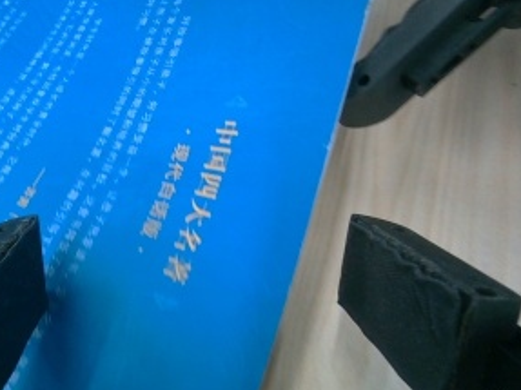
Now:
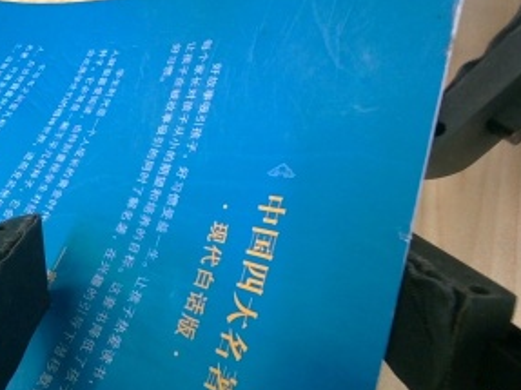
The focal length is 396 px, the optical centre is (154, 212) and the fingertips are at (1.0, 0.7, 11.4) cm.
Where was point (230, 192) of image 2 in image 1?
[191, 120]
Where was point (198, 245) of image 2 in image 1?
[163, 163]
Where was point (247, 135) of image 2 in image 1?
[207, 75]
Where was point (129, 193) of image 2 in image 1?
[104, 123]
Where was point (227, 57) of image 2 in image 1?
[193, 10]
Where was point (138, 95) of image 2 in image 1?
[115, 41]
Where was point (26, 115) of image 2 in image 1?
[8, 56]
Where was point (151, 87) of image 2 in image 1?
[127, 35]
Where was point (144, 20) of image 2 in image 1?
out of view
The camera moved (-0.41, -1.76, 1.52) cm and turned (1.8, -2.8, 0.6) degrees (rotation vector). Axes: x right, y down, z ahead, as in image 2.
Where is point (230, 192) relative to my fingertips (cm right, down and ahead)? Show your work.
In image 1: (191, 120)
Lens distortion: small
With the camera's turn undone = (191, 120) rotated by (-1.8, 2.8, -0.6) degrees = (209, 132)
Parallax in y = 132 - 192 = -60 px
Pixels from centre = 132 - 212 = -80 px
Depth = (focal length * move down - pixels from centre * move ahead) / parallax = (396 * (-1.76) - (-80) * 1.52) / (-60) = (-696.96 - (-121.6)) / (-60) = -575.36 / (-60) = 9.6 cm
Right of the camera = (x - centre x) * depth / focal length = (230 - 154) * 9.6 / 396 = 1.8 cm
Down from the camera = (y - centre y) * depth / focal length = (192 - 212) * 9.6 / 396 = -0.5 cm
Offset = (right, down, depth) - fingertips = (1.8, -0.5, 9.6) - (1.0, 0.7, 11.4) = (0.8, -1.2, -1.8) cm
Between the fingers? maybe
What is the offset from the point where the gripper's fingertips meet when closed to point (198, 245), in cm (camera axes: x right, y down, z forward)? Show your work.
In image 1: (163, 163)
Lens distortion: small
With the camera's turn undone = (163, 163) rotated by (-1.8, 2.8, -0.6) degrees = (182, 175)
Parallax in y = 175 - 245 = -70 px
Pixels from centre = 175 - 212 = -37 px
Depth = (focal length * move down - pixels from centre * move ahead) / parallax = (396 * (-1.76) - (-37) * 1.52) / (-70) = (-696.96 - (-56.24)) / (-70) = -640.72 / (-70) = 9.2 cm
Right of the camera = (x - centre x) * depth / focal length = (198 - 154) * 9.2 / 396 = 1.0 cm
Down from the camera = (y - centre y) * depth / focal length = (245 - 212) * 9.2 / 396 = 0.8 cm
Offset = (right, down, depth) - fingertips = (1.0, 0.8, 9.2) - (1.0, 0.7, 11.4) = (0.0, 0.1, -2.2) cm
Between the fingers? yes
